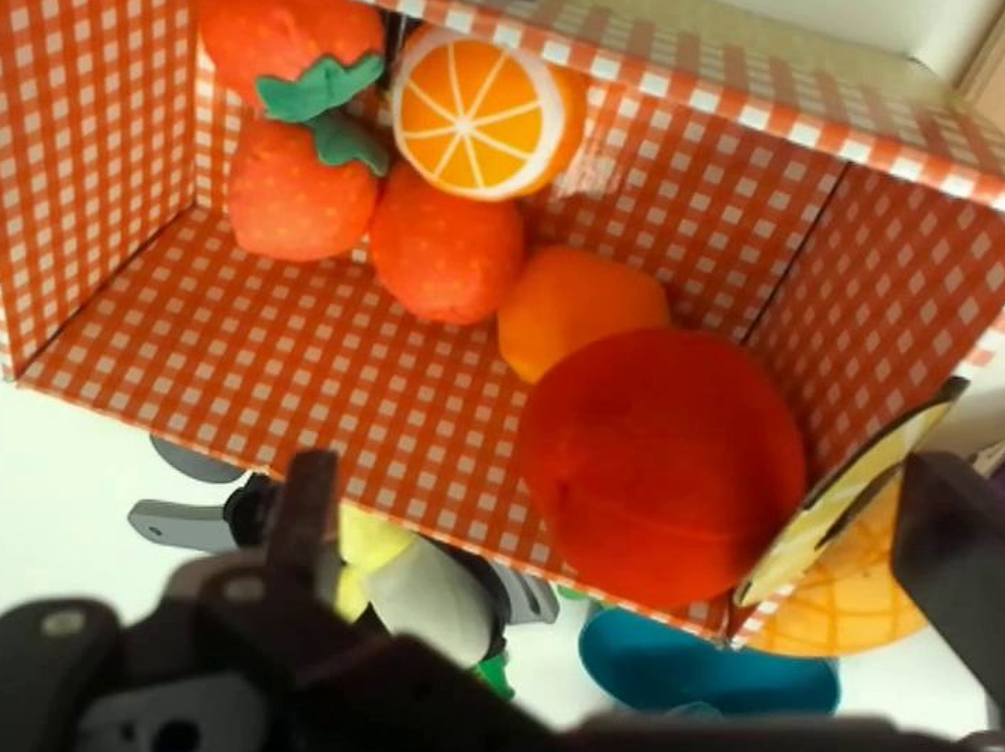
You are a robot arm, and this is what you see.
the round red-orange plush toy at (663, 464) width across - 7 centimetres
the orange slice toy at (479, 113) camera depth - 29 centimetres
the box at (71, 113) → the small orange toy at (585, 303) length - 17 centimetres
